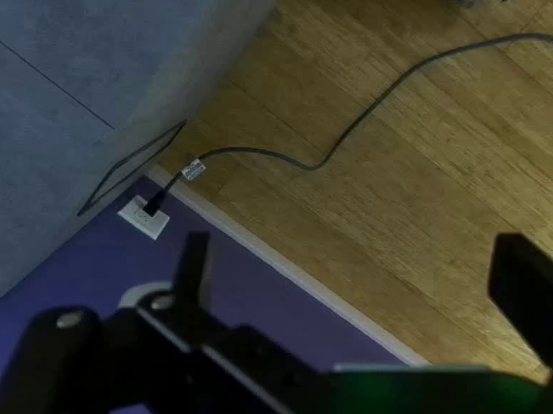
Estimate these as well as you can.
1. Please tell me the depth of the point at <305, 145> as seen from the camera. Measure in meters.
1.236
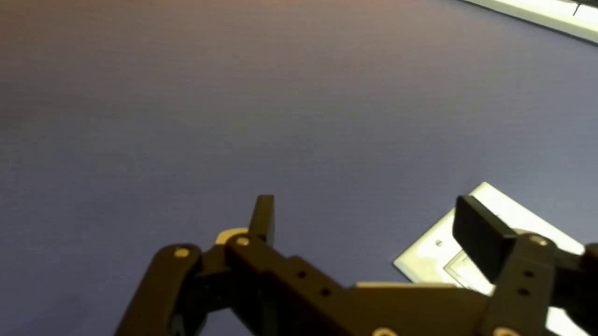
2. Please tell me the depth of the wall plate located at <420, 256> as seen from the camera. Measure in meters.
0.278
